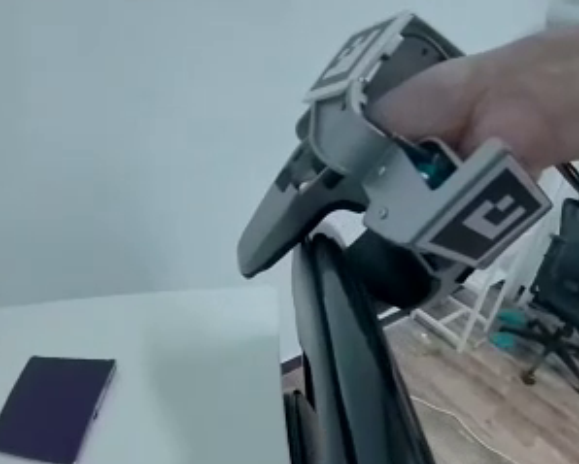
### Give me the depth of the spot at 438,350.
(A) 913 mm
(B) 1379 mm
(B) 1379 mm

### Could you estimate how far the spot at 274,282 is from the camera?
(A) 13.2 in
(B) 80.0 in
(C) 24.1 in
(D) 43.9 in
(D) 43.9 in

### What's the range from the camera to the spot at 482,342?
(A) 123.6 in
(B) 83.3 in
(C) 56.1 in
(C) 56.1 in

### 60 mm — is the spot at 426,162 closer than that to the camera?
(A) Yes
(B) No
(B) No

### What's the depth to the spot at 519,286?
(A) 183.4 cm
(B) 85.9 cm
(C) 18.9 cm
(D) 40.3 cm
(A) 183.4 cm

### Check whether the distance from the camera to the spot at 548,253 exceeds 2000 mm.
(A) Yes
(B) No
(B) No

